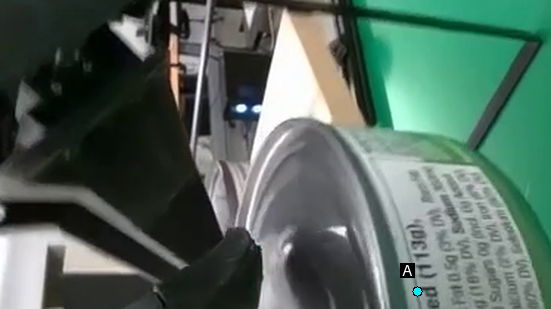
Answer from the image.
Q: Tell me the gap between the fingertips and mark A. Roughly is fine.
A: 4 centimetres
